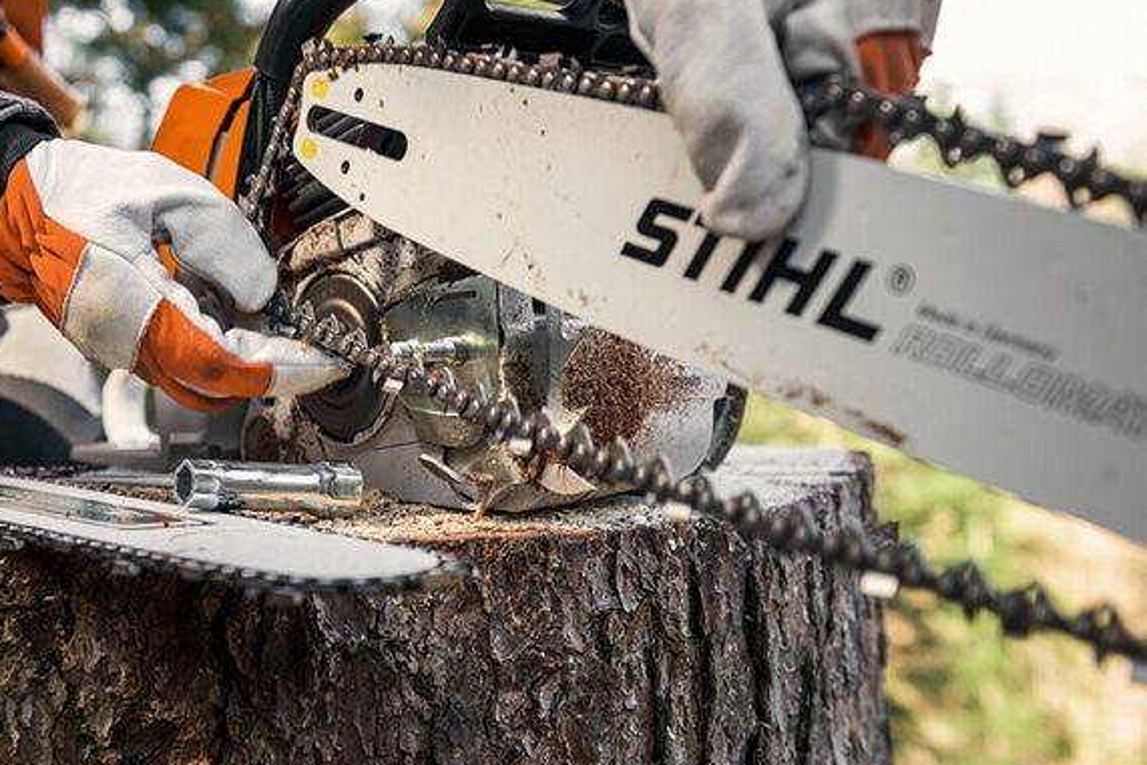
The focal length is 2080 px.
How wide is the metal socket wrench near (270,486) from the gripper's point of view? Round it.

Looks like 2cm.

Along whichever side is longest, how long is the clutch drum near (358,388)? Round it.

Approximately 8cm.

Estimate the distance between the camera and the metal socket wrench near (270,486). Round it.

Depth: 90cm.

